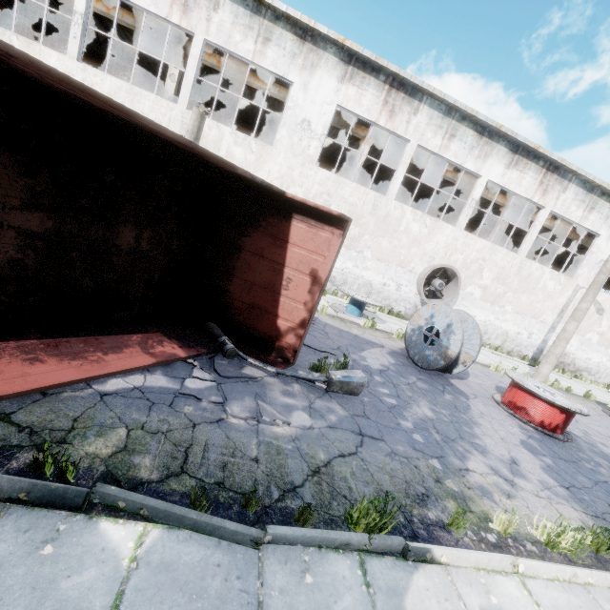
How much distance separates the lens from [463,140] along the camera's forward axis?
14.2 m

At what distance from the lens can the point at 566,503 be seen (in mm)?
5211

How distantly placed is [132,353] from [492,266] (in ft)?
57.4

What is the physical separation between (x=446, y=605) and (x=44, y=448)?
12.8ft

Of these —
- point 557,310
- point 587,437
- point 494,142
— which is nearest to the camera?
point 587,437

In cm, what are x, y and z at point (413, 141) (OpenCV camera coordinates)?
(495, -749, 1397)

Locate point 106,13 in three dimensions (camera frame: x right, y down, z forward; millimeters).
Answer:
(-8811, -12911, 13523)

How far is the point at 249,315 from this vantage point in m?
6.06

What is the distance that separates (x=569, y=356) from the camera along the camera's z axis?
61.8ft

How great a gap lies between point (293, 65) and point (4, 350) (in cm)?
1398

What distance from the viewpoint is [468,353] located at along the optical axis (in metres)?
9.06

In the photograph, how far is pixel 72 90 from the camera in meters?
2.65

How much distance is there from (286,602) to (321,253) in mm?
4657

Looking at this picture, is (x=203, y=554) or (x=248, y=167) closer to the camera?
(x=203, y=554)

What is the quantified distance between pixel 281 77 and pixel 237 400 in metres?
13.6

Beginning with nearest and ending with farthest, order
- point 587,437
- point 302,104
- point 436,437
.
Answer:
point 436,437
point 587,437
point 302,104

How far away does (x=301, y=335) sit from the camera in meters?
6.02

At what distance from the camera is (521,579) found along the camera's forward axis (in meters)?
3.40

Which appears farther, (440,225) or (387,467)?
(440,225)

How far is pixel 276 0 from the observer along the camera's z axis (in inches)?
451

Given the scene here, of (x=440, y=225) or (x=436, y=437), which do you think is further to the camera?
(x=440, y=225)

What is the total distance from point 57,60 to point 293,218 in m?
13.2

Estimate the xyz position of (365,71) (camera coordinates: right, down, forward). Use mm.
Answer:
(2560, -9896, 12898)
